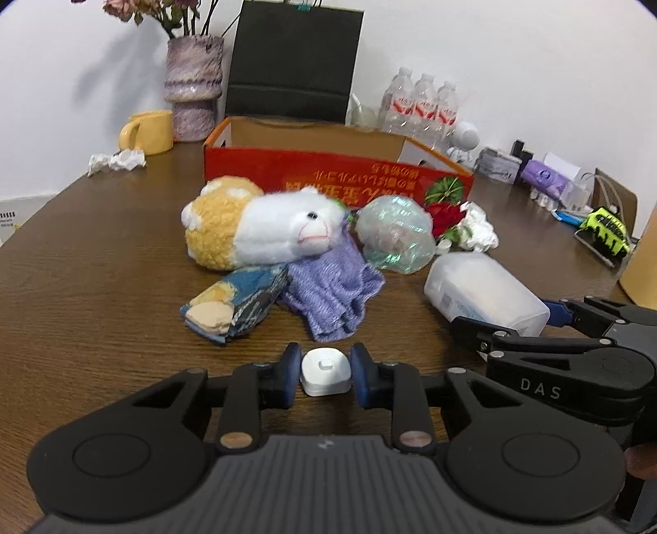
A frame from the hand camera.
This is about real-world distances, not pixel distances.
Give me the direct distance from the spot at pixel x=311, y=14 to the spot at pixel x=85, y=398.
689 millimetres.
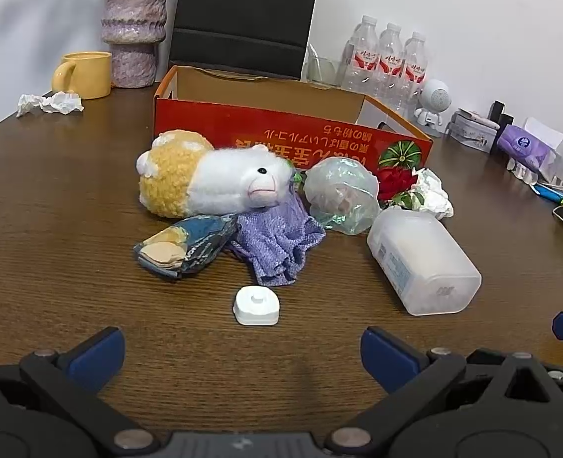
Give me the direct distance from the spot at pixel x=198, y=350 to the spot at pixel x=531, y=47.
1127 millimetres.
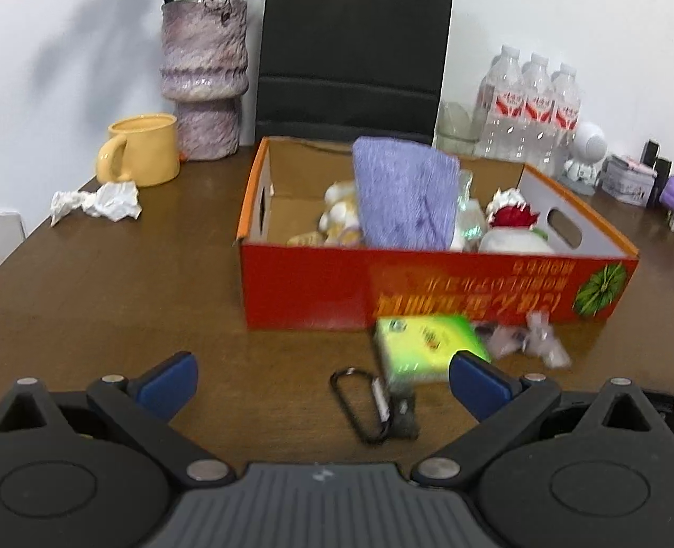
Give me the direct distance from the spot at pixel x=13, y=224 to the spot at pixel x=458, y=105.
974 millimetres.
